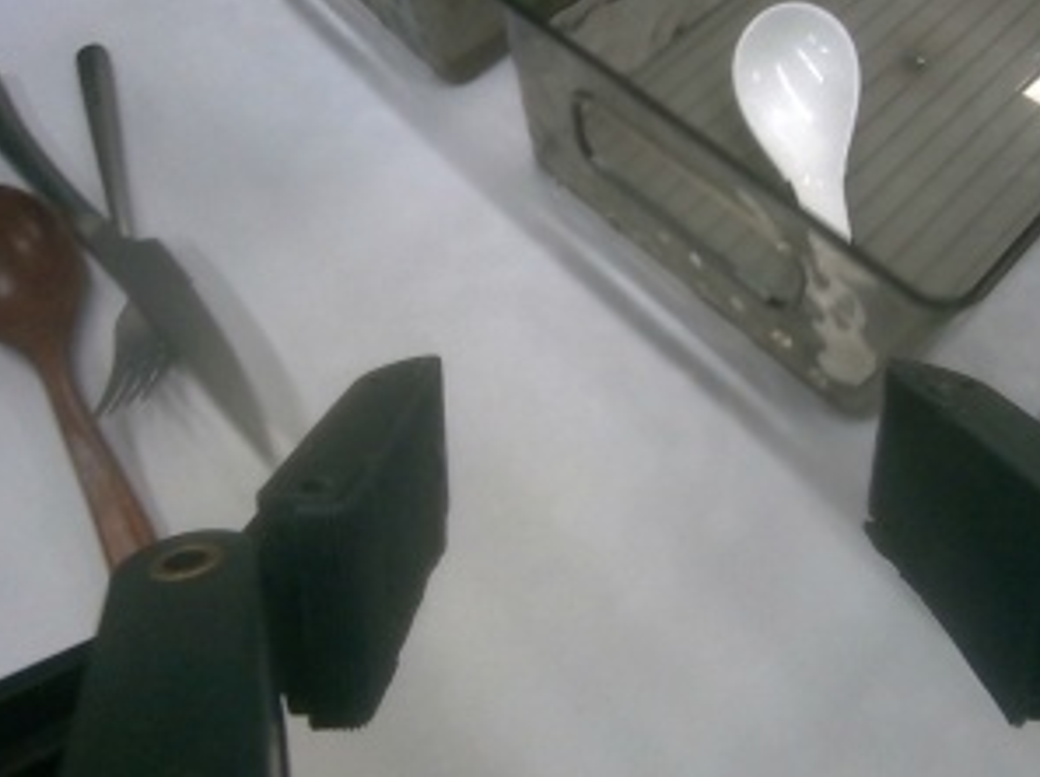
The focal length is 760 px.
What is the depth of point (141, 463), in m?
0.241
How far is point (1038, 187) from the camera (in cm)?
25.7
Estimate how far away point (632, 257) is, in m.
0.258
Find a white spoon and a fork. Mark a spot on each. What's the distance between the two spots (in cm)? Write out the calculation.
White spoon: at (796, 64), depth ≈ 26.1 cm
Fork: at (141, 348), depth ≈ 25.6 cm
Offset across the image ≈ 24.3 cm
Depth offset = 26.1 - 25.6 = 0.5 cm
Total distance = √(offset across the image² + depth offset²) = √(24.3² + 0.5²) = 24.3 cm
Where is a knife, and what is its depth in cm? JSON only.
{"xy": [141, 264], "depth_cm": 26.3}
